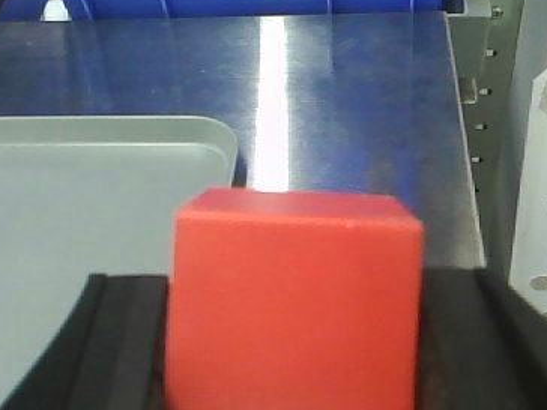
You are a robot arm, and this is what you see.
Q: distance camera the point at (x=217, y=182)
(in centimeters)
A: 44.8 centimeters
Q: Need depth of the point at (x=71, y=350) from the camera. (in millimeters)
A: 98 millimeters
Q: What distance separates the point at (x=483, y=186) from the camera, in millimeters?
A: 889 millimeters
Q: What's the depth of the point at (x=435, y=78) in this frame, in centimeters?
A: 50.8 centimeters
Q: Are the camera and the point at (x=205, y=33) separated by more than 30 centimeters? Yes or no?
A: yes
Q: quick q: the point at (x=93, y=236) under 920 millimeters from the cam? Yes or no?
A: yes
